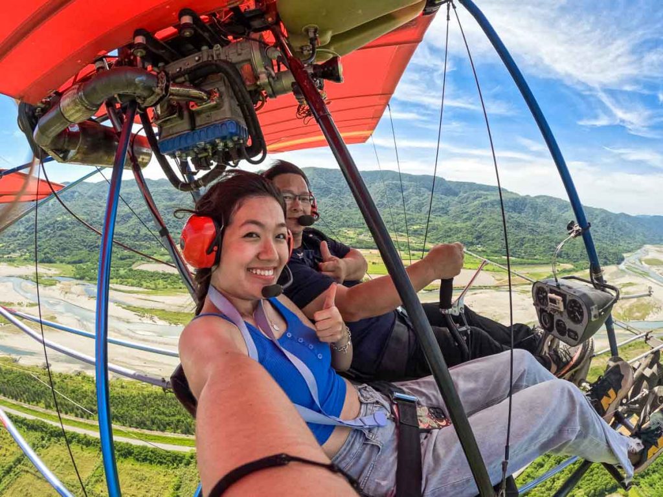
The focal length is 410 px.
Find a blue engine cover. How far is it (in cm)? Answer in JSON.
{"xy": [204, 136], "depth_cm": 111.3}
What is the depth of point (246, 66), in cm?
108.0
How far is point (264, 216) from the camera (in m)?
0.928
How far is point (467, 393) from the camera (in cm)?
113.5
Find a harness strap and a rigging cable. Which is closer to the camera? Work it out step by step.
Harness strap: at (295, 362), depth ~ 85.5 cm
Rigging cable: at (401, 185), depth ~ 233.4 cm
Comparison: 85.5 < 233.4
Closer: harness strap
